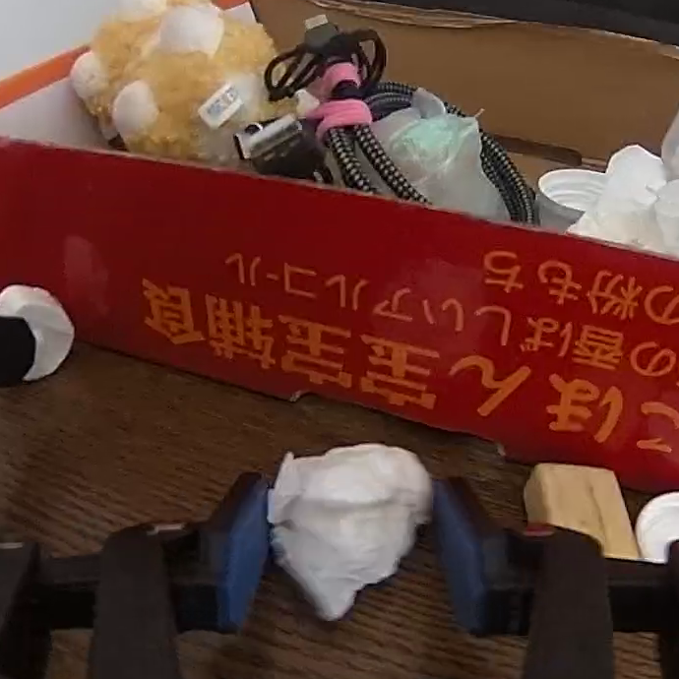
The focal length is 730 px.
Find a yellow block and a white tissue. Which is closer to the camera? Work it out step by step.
Yellow block: pixel (580, 499), depth ≈ 16.1 cm
White tissue: pixel (344, 513), depth ≈ 13.8 cm
Comparison: 13.8 < 16.1
Answer: white tissue
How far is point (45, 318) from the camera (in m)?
0.202
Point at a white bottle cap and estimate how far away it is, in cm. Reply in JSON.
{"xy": [678, 517], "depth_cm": 15.9}
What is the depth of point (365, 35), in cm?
22.6
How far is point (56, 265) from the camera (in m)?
0.205
